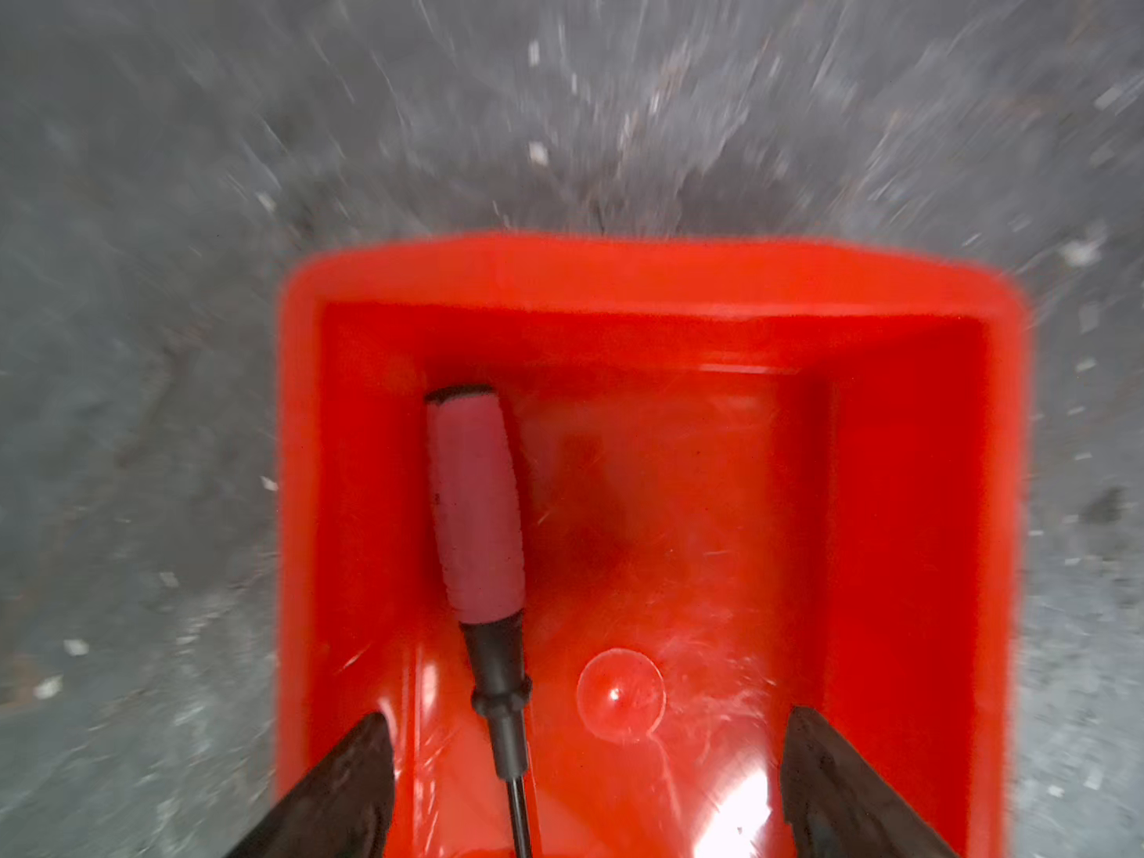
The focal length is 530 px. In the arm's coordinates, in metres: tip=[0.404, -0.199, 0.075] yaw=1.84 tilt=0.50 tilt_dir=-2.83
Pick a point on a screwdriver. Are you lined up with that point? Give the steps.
Screwdriver: at (476, 513)
Where the gripper would land: (587, 646)
Gap right in the picture ≈ -0.027 m
Gap up in the picture ≈ 0.038 m
Picture right, in the arm's axes = (cos(yaw), sin(yaw)) = (cos(1.84), sin(1.84)) = (-0.266, 0.964)
Picture up, in the arm's axes = (-sin(yaw), cos(yaw)) = (-0.964, -0.266)
Move = gap right × picture right + gap up × picture up = -0.027 × (-0.266, 0.964) + 0.038 × (-0.964, -0.266) = (-0.029, -0.036) m
Goal = tip + move = (0.404, -0.199) + (-0.029, -0.036) = (0.375, -0.235) m
Length of the move = √((-0.029)² + (-0.036)²) = 0.046 m
Lined up (within 0.02 m)? 0.046 ≥ 0.02, so no
